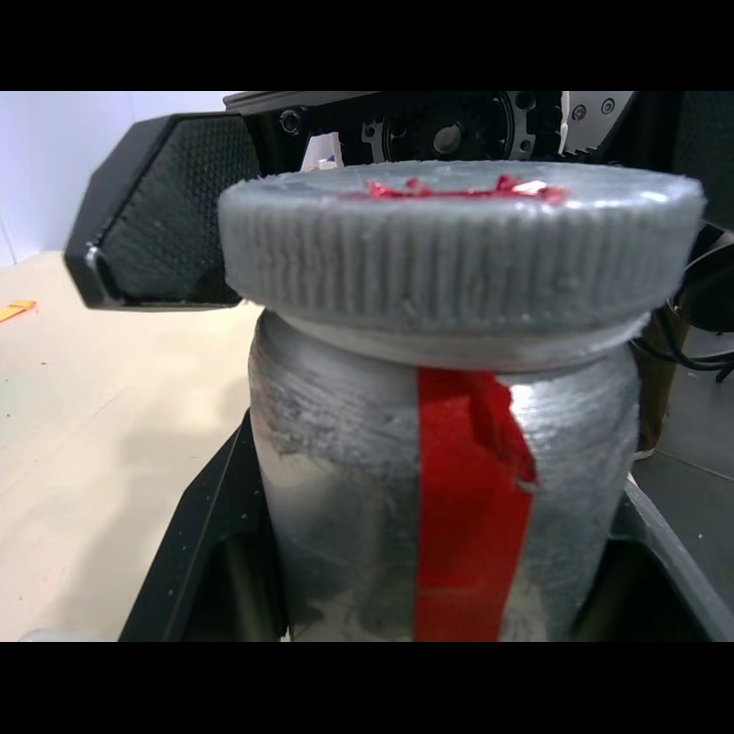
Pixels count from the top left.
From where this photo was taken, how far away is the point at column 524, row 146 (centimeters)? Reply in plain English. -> About 10.7 cm from the camera.
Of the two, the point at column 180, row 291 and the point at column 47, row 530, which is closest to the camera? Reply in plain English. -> Looks like the point at column 180, row 291.
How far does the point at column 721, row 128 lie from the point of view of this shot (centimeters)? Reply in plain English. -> Close to 7.3 cm.
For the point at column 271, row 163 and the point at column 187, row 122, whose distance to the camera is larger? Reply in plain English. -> Probably the point at column 271, row 163.
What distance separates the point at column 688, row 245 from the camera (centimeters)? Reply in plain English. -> 5.3 cm.
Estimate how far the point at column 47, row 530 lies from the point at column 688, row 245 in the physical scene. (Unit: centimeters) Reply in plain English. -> Looks like 31.3 cm.
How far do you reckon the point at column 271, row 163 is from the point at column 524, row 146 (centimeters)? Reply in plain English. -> That's roughly 6.2 cm.
